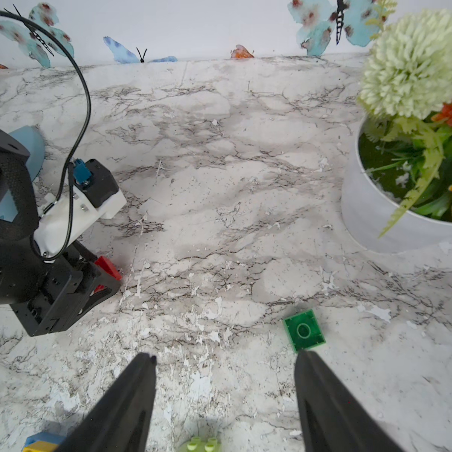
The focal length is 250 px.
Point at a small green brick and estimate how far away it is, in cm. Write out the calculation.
Position in the image: (300, 325)
Opposite edges: (289, 337), (318, 325)
Apparent size = √((318 - 289)² + (337 - 325)²) = 31 px
True size ≈ 3.2 cm
Distance = focal length · true size / apparent size = 250 · 3.2 / 31 = 25.8 cm
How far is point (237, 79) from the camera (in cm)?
44.1
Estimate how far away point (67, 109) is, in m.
0.48
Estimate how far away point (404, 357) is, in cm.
25.3
